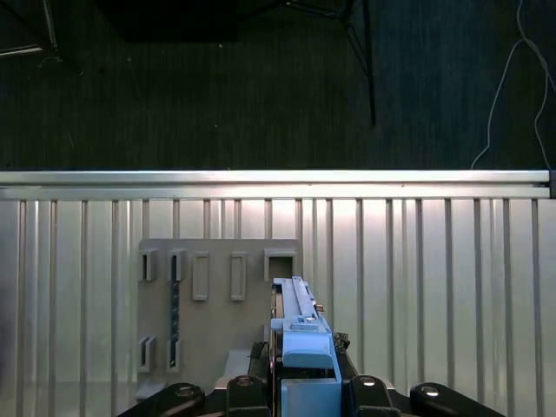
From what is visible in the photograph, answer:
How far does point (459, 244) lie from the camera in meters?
0.452

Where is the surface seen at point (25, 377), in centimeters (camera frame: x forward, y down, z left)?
(43.2, 20.9, 32.1)

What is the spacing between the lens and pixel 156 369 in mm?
424

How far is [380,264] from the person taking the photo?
0.449 m

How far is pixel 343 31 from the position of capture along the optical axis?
1264 mm

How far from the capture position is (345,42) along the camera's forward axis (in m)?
1.263

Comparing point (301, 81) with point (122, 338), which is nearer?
point (122, 338)

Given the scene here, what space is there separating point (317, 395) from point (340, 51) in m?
1.339

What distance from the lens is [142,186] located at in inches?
17.39

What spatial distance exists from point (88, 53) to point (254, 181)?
1.178 m

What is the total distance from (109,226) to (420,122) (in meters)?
1.167

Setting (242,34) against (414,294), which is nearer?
(414,294)

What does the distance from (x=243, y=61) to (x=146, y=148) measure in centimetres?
47.7

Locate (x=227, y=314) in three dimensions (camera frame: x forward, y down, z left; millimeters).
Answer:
(430, 127, 64)

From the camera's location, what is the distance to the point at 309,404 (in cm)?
11.5

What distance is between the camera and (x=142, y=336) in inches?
16.83

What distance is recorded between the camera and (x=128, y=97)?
4.092 ft

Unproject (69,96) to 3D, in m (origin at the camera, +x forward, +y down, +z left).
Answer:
(1.243, -0.423, 0.764)

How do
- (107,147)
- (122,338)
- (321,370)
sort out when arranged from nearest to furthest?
(321,370), (122,338), (107,147)

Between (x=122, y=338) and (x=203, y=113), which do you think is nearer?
(x=122, y=338)

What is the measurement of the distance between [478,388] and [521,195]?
0.263 metres

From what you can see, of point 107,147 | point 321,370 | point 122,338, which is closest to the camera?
point 321,370

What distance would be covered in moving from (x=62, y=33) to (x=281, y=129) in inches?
34.57
